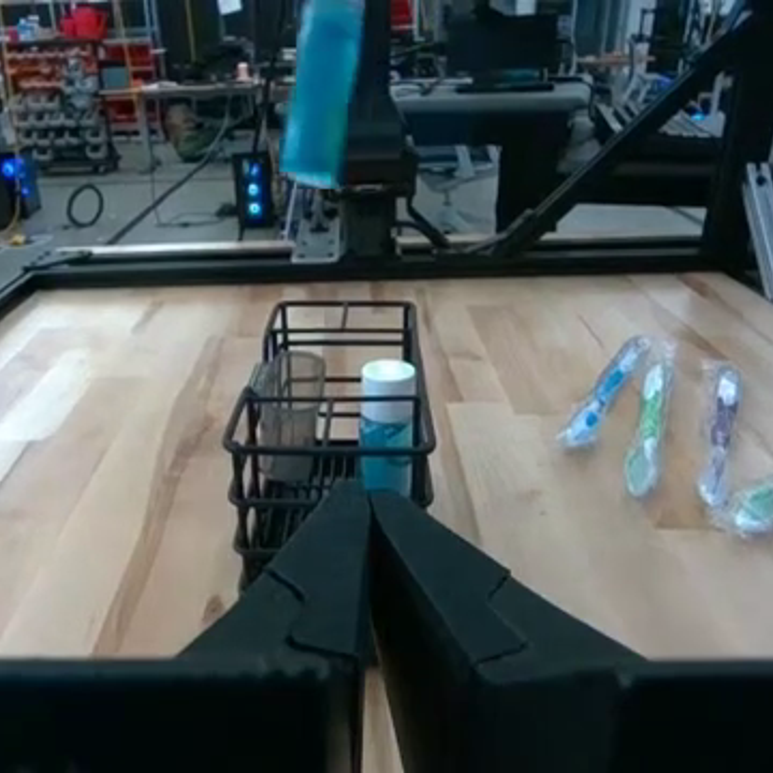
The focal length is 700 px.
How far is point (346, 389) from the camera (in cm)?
55.9
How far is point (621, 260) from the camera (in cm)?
76.6
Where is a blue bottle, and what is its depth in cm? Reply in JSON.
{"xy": [323, 157], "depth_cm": 29.1}
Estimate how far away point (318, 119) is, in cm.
28.9
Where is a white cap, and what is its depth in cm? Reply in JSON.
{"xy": [389, 374], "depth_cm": 33.9}
